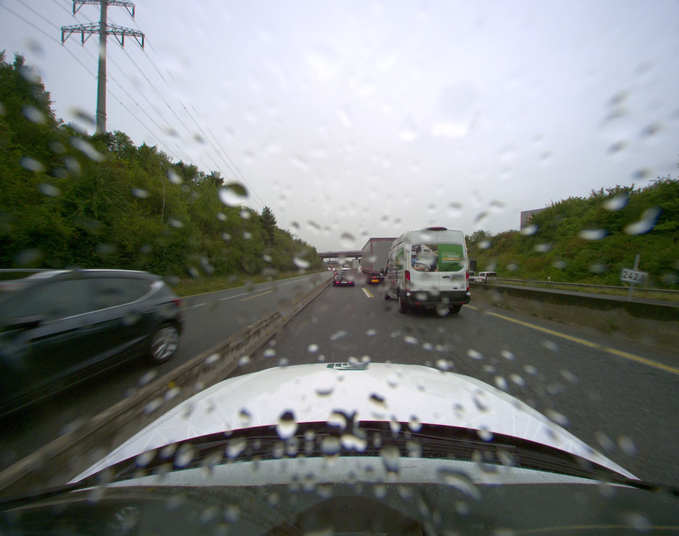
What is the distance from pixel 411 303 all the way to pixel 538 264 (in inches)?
1555

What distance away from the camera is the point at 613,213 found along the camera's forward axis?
30232 mm

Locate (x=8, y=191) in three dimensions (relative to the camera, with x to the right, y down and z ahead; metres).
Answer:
(-14.72, -3.24, 11.14)

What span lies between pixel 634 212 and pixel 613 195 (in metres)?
12.7

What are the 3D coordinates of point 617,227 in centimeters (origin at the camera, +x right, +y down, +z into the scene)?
(3173, -452, 2950)

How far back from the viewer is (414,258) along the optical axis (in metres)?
7.66

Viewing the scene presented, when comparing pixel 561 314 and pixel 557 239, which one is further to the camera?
pixel 557 239

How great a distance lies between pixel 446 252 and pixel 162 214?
25352 mm

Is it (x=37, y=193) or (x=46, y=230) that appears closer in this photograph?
(x=46, y=230)

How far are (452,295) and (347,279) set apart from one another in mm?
13405

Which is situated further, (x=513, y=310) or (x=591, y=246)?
(x=591, y=246)

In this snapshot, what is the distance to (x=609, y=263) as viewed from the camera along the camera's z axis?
28.2 meters

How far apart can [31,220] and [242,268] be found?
77.7 ft

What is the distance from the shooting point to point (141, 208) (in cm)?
2174

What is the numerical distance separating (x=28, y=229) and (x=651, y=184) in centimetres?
5263

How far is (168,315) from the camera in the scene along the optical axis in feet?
13.7

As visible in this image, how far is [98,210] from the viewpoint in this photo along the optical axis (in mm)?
12485

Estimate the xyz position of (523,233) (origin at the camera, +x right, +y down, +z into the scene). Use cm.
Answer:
(3735, -682, 5297)

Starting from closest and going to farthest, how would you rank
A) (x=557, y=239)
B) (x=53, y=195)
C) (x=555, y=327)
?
(x=555, y=327) → (x=53, y=195) → (x=557, y=239)

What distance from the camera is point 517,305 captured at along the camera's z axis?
896 cm

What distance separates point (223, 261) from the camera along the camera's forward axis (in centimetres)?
2610

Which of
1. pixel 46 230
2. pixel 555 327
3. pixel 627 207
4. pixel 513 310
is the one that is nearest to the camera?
pixel 555 327

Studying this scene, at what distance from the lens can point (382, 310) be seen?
9117 millimetres
